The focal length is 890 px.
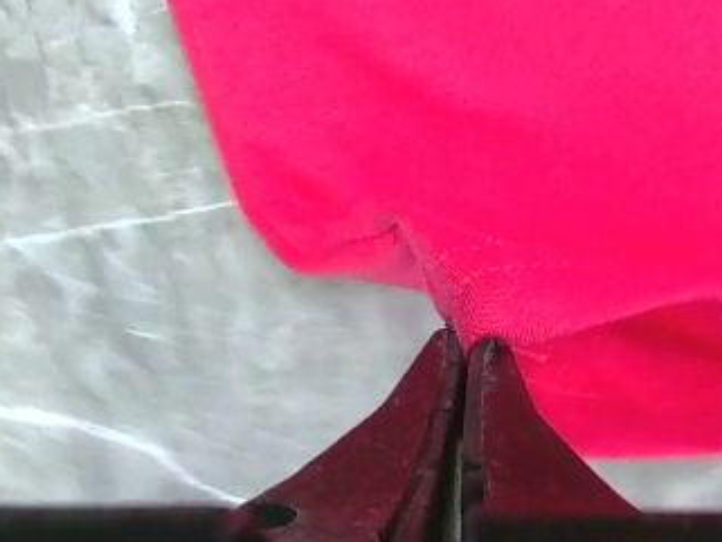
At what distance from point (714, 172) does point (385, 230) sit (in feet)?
0.243

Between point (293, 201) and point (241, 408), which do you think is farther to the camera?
point (241, 408)

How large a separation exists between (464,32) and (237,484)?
11.7 cm

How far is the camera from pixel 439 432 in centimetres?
9.9

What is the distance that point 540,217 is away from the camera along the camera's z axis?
19.1 centimetres

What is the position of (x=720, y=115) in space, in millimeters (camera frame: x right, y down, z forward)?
(78, -34, 183)

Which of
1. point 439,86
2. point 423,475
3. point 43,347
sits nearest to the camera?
point 423,475

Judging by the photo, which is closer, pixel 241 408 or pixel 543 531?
pixel 543 531

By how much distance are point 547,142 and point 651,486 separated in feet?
0.314

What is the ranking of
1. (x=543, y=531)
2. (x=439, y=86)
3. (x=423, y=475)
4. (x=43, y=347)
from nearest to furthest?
1. (x=543, y=531)
2. (x=423, y=475)
3. (x=439, y=86)
4. (x=43, y=347)

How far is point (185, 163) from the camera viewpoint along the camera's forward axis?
19.0 cm

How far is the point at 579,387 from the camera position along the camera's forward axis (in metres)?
0.203

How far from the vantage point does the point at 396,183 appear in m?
0.189

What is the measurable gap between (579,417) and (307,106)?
0.095 metres

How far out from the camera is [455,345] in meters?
0.136

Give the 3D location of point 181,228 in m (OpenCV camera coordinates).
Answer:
(-0.037, -0.009, 0.195)

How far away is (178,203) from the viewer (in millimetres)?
193

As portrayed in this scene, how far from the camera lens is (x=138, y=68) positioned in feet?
0.602

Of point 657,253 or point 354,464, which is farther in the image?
point 657,253

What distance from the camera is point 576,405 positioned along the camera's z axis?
0.675 ft

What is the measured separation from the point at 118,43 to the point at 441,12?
6.4 cm

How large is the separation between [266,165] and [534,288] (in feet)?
0.203

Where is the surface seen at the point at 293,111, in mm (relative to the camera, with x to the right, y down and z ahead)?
(-13, -33, 184)
